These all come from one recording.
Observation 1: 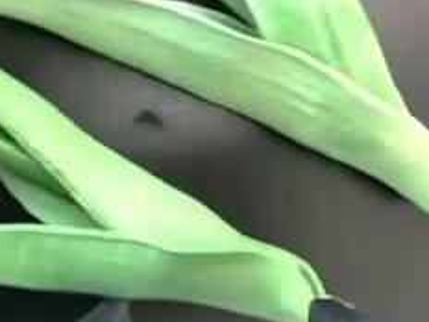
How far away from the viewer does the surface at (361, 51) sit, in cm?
Roughly 12.0 centimeters from the viewpoint.
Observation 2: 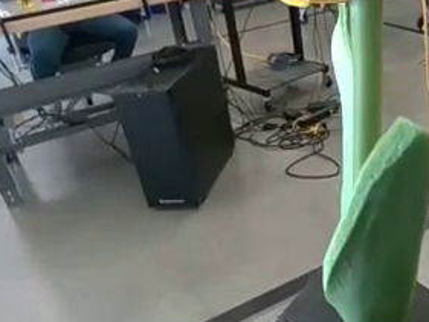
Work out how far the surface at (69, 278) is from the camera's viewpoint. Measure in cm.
199.6 centimeters.
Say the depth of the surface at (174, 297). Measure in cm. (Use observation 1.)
I'd say 11.1 centimeters.
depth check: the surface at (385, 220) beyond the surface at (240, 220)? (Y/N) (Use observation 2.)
N.
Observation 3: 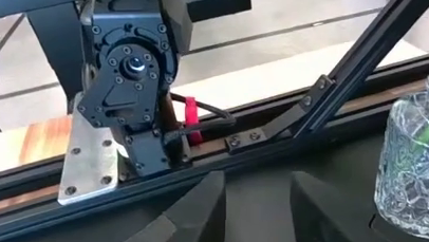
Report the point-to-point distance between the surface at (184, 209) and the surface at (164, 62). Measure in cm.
The distance is about 16.8 centimeters.
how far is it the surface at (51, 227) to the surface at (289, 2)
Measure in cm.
Around 297.9 centimeters, point to point.
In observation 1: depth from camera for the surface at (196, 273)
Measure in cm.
10.9 centimeters from the camera.
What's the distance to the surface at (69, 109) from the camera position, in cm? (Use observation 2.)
Depth: 276.3 centimeters.
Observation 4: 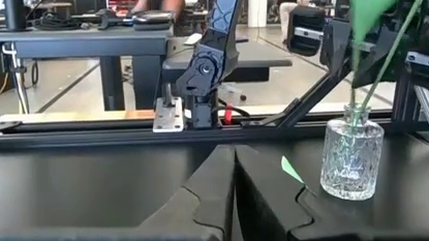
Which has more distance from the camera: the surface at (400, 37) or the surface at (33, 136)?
My answer is the surface at (33, 136).
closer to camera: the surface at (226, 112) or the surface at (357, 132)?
The surface at (357, 132) is the nearer one.
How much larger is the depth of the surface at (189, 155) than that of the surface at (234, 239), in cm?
by 17.3 centimeters
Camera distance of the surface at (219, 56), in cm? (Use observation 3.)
I'd say 237.1 centimeters.
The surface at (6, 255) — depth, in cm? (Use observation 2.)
Approximately 223.5 centimeters.
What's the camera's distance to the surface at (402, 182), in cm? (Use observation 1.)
Somewhere near 13.1 centimeters.
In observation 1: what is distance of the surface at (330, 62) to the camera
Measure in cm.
The depth is 11.8 centimeters.
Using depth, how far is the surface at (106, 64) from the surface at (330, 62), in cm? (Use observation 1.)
roughly 4.2 centimeters
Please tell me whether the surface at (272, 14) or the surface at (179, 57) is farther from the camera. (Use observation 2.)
That's the surface at (272, 14).
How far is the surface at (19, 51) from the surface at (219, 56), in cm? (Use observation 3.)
They're about 182.5 centimeters apart.
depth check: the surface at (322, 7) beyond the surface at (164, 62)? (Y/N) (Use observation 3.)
Y.
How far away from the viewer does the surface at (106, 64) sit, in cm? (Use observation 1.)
Roughly 11.0 centimeters.
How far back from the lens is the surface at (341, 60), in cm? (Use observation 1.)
11.9 centimeters or so.
